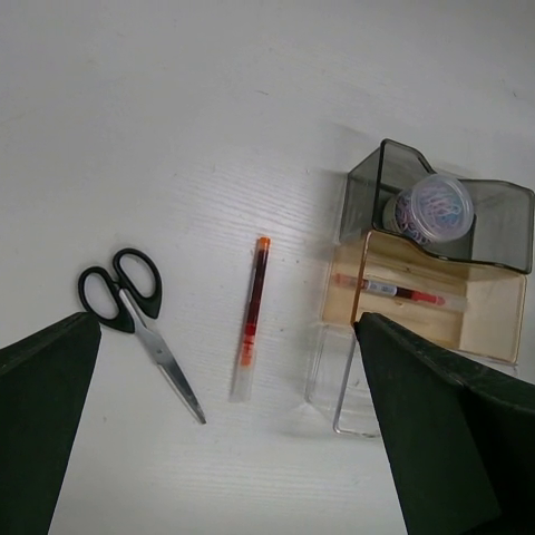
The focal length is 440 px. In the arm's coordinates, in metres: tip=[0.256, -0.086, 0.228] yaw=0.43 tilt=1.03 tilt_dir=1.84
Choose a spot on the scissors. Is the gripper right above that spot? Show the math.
Scissors: at (145, 332)
Spot straight below the gripper: (169, 324)
Error right in the image ~ -0.020 m
Error up in the image ~ -0.007 m
Image right, in the arm's axes = (cos(yaw), sin(yaw)) = (cos(0.43), sin(0.43)) = (0.909, 0.417)
Image up, in the arm's axes = (-sin(yaw), cos(yaw)) = (-0.417, 0.909)
Move = error right * image right + error up * image up = -0.020 * (0.909, 0.417) + (-0.007) * (-0.417, 0.909) = (-0.015, -0.015) m
Goal = tip + move = (0.256, -0.086) + (-0.015, -0.015) = (0.241, -0.101) m
Length of the move = sqrt((-0.015)**2 + (-0.015)**2) = 0.021 m
Lined up (within 0.02 m)? 0.021 >= 0.02, so no
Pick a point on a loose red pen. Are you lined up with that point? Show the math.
Loose red pen: at (249, 318)
Spot straight below the gripper: (169, 324)
Error right in the image ~ 0.066 m
Error up in the image ~ 0.005 m
Image right, in the arm's axes = (cos(yaw), sin(yaw)) = (cos(0.43), sin(0.43)) = (0.909, 0.417)
Image up, in the arm's axes = (-sin(yaw), cos(yaw)) = (-0.417, 0.909)
Move = error right * image right + error up * image up = 0.066 * (0.909, 0.417) + 0.005 * (-0.417, 0.909) = (0.058, 0.032) m
Goal = tip + move = (0.256, -0.086) + (0.058, 0.032) = (0.314, -0.054) m
Length of the move = sqrt(0.058**2 + 0.032**2) = 0.066 m
Lined up (within 0.02 m)? 0.066 >= 0.02, so no
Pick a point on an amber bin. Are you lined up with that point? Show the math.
Amber bin: at (493, 323)
Spot straight below the gripper: (169, 324)
Error right in the image ~ 0.290 m
Error up in the image ~ -0.001 m
Image right, in the arm's axes = (cos(yaw), sin(yaw)) = (cos(0.43), sin(0.43)) = (0.909, 0.417)
Image up, in the arm's axes = (-sin(yaw), cos(yaw)) = (-0.417, 0.909)
Move = error right * image right + error up * image up = 0.290 * (0.909, 0.417) + (-0.001) * (-0.417, 0.909) = (0.264, 0.120) m
Goal = tip + move = (0.256, -0.086) + (0.264, 0.120) = (0.520, 0.034) m
Length of the move = sqrt(0.264**2 + 0.120**2) = 0.290 m
Lined up (within 0.02 m)? 0.290 >= 0.02, so no
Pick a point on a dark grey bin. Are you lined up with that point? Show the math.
Dark grey bin: at (504, 222)
Spot straight below the gripper: (169, 324)
Error right in the image ~ 0.310 m
Error up in the image ~ 0.095 m
Image right, in the arm's axes = (cos(yaw), sin(yaw)) = (cos(0.43), sin(0.43)) = (0.909, 0.417)
Image up, in the arm's axes = (-sin(yaw), cos(yaw)) = (-0.417, 0.909)
Move = error right * image right + error up * image up = 0.310 * (0.909, 0.417) + 0.095 * (-0.417, 0.909) = (0.242, 0.216) m
Goal = tip + move = (0.256, -0.086) + (0.242, 0.216) = (0.498, 0.130) m
Length of the move = sqrt(0.242**2 + 0.216**2) = 0.324 m
Lined up (within 0.02 m)? 0.324 >= 0.02, so no
